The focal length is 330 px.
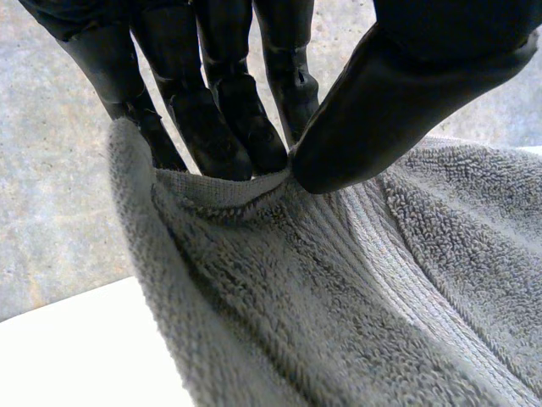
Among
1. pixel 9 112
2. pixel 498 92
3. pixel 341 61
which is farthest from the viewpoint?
pixel 498 92

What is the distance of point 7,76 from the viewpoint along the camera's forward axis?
18.25 inches

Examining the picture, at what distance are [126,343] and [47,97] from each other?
379 mm

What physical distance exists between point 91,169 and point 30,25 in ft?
0.70

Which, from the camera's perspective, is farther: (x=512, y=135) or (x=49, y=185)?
(x=512, y=135)

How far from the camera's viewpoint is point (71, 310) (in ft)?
1.54

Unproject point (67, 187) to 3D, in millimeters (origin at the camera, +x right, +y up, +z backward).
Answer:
(-314, 28, -506)

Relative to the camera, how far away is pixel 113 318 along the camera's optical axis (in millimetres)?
411

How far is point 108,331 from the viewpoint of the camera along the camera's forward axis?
38.1 cm

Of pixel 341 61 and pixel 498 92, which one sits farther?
pixel 498 92

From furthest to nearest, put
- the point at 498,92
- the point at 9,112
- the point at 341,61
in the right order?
the point at 498,92 > the point at 341,61 > the point at 9,112

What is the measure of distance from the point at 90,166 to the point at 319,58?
0.46 meters

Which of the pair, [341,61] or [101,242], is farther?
[341,61]

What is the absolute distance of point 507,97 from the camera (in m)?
0.89

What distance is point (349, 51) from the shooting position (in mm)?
679

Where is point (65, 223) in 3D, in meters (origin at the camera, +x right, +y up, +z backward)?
(-0.319, -0.027, -0.510)

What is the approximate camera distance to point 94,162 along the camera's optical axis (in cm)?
51.7

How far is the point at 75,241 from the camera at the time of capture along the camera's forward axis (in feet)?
1.70

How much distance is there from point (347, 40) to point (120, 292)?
62.8cm

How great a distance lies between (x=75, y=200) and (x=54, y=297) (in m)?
0.15

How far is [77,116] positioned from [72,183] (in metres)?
0.10

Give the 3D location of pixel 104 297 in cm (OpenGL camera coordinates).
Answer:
(-24.9, -13.5, -49.1)

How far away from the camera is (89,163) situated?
51.5cm
